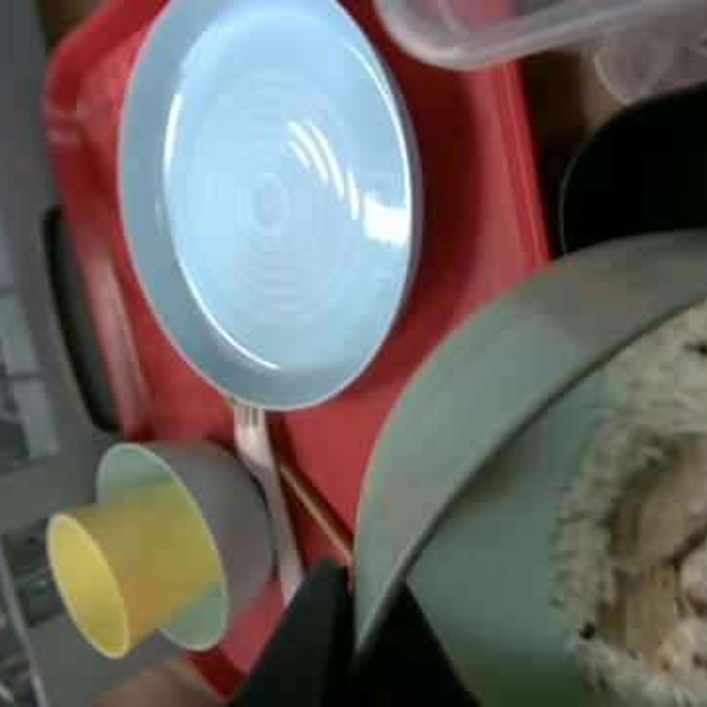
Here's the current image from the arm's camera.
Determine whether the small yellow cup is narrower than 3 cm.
No
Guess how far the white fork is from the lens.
33 cm
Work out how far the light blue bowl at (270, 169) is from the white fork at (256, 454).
14 cm
